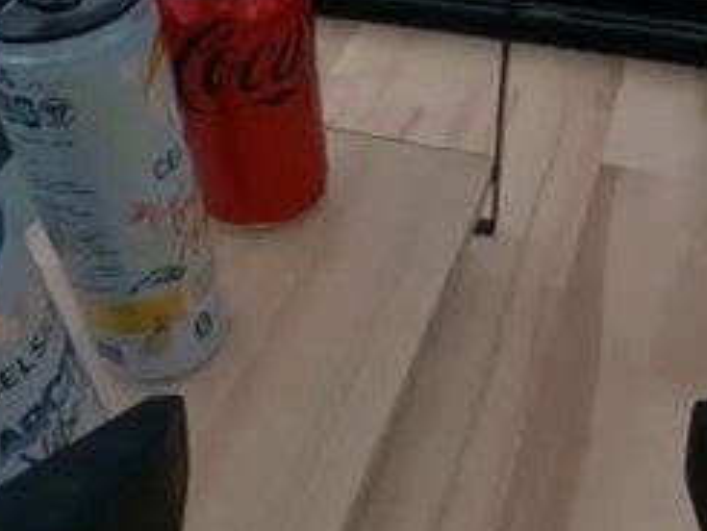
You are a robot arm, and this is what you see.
The depth of point [636, 440] is 39.6 centimeters.
The depth of point [341, 399] is 36.4 centimeters.
The depth of point [7, 307] is 24.4 centimeters.
The depth of point [526, 385] is 42.1 centimeters.
The depth of point [549, 489] is 38.0 centimeters.
The depth of point [64, 417] is 28.0 centimeters.
Seen from the camera, point [223, 194] lies at a depth of 42.0 centimeters.
Point [64, 417] and point [636, 440] sit about 24.0 centimeters from each other.
